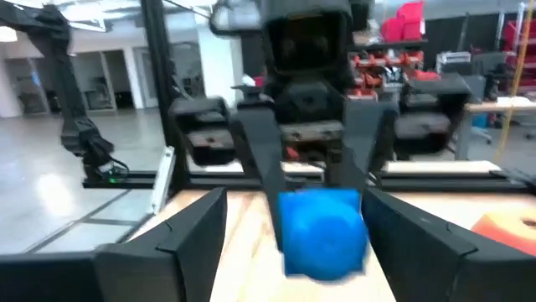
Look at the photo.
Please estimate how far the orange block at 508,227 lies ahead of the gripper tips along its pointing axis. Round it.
About 15 cm

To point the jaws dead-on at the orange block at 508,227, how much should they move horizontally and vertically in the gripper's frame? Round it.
Right: 25 cm; down: 12 cm

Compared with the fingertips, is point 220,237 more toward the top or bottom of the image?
Bottom

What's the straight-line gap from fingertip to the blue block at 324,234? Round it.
About 3 cm

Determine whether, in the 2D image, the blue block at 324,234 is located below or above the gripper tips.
Below

